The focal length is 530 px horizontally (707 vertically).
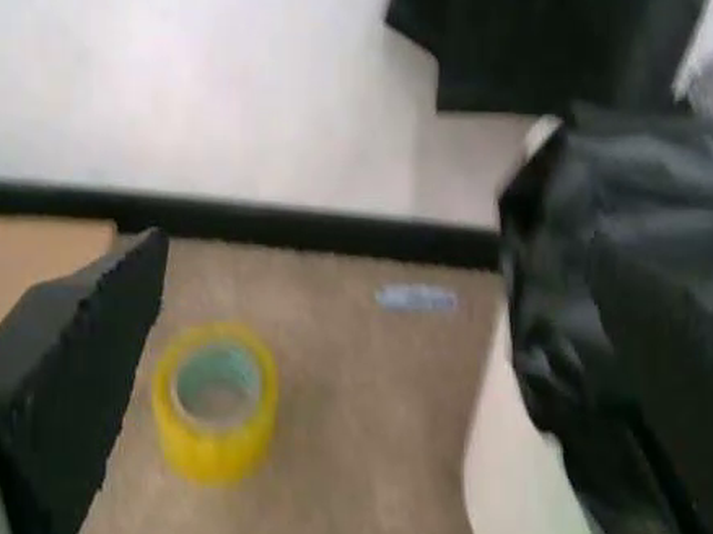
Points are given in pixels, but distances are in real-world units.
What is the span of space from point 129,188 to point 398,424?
1.278ft

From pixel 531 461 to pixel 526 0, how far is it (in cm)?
31.6

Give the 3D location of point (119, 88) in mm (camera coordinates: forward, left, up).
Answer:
(574, 268, 151)

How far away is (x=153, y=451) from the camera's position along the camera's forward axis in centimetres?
49.7

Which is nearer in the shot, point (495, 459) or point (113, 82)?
point (495, 459)

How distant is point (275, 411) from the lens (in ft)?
1.787

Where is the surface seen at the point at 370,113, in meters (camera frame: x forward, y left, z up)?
(0.613, -0.017, 0.135)

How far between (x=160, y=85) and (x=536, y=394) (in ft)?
1.598

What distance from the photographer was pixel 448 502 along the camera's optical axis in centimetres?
51.5

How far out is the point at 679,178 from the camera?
0.268 m

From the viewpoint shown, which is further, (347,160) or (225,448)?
(347,160)

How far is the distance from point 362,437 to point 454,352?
0.153 metres

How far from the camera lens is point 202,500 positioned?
0.478 metres

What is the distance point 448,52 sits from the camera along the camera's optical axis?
50.8cm

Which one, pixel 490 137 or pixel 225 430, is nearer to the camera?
pixel 225 430

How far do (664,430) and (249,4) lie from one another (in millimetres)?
527

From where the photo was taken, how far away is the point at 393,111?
61.4cm

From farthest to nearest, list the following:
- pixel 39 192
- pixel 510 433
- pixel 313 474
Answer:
1. pixel 39 192
2. pixel 313 474
3. pixel 510 433

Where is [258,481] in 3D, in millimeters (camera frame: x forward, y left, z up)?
(497, 93, -153)

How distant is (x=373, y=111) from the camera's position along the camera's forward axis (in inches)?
24.07

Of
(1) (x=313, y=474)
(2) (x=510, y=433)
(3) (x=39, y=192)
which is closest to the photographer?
(2) (x=510, y=433)

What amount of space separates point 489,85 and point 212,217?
0.355m

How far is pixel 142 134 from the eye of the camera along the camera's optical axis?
23.75 inches
